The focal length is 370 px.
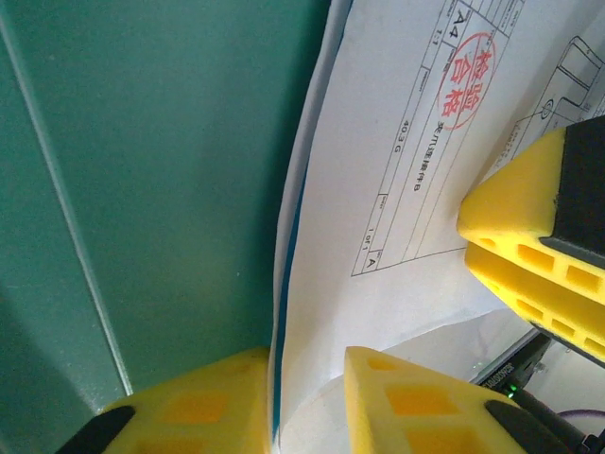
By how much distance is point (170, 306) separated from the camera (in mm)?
75

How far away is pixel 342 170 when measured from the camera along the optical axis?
84mm

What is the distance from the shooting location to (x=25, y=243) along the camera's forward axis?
0.176 feet

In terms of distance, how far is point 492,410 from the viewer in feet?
0.202

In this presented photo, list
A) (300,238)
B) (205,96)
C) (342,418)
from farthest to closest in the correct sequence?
1. (342,418)
2. (300,238)
3. (205,96)

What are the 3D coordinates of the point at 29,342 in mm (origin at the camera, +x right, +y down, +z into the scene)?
(-45, 19, 61)

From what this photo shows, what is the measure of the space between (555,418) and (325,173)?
0.313m

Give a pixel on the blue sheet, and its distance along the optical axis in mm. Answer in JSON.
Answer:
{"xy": [289, 256], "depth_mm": 84}

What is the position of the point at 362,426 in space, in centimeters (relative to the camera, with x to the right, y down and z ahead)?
(1.0, 3.5, 6.4)

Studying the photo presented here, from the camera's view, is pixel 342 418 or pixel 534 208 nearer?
pixel 534 208

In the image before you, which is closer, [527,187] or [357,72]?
[357,72]

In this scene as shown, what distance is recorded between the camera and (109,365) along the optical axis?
0.072 m

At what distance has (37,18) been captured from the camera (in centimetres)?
4.4

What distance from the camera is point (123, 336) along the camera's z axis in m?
0.071

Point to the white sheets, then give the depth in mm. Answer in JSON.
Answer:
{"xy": [397, 188], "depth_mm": 100}

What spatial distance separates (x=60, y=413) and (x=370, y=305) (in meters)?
0.085

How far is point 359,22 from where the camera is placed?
69 mm

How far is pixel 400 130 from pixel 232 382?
6.8 centimetres
